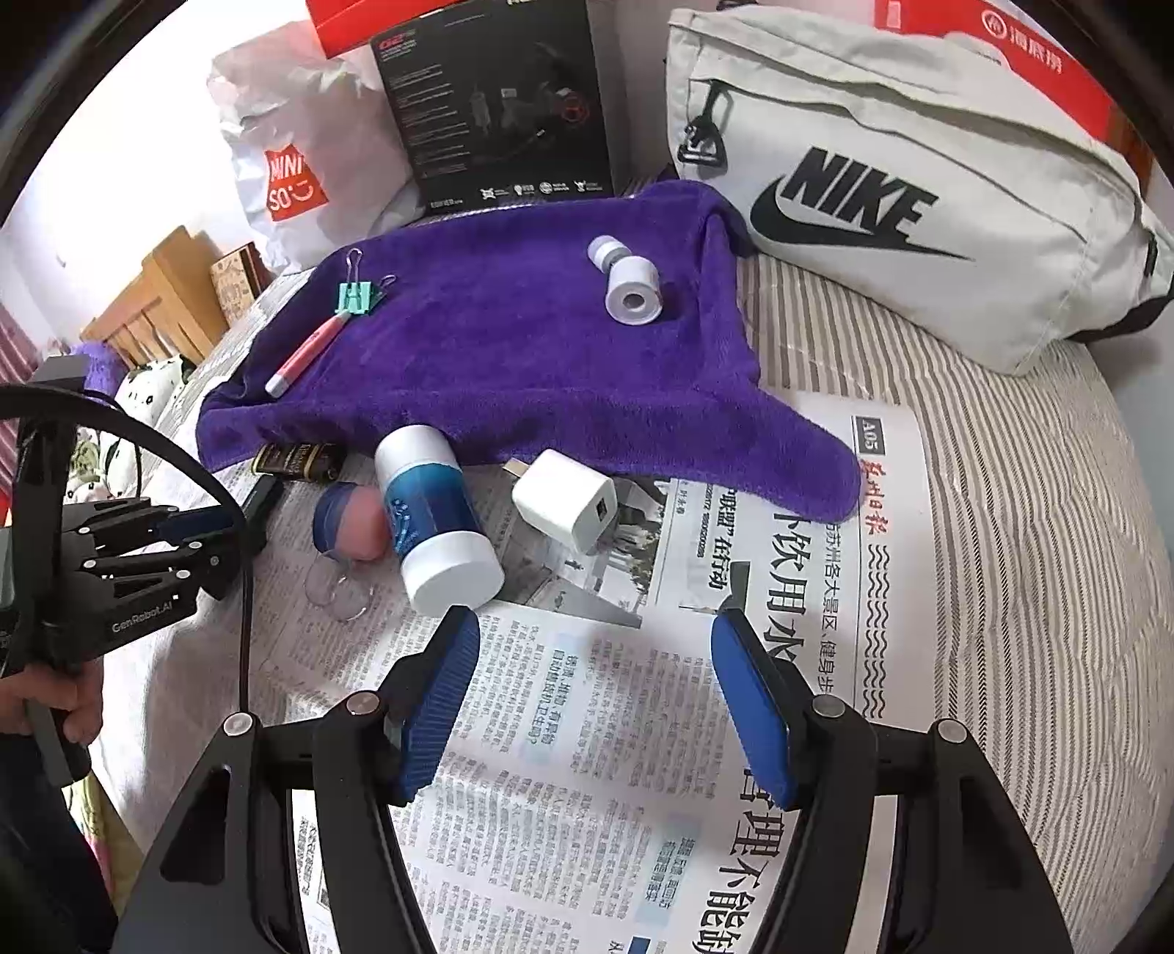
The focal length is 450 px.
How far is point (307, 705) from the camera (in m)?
0.145
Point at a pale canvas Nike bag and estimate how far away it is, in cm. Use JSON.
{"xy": [918, 199], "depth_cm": 15.9}
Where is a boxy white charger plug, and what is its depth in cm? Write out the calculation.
Position in the image: (566, 511)
Edges: (519, 478), (609, 522)
Span in pixels = sqrt((609 - 519)^2 + (522 - 478)^2) = 100 px
Physical span ≈ 3.8 cm
Distance = focal length * physical span / span in pixels = 450 * 3.8 / 100 = 17.1 cm
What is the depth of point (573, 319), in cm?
24.5
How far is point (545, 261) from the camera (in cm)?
28.7
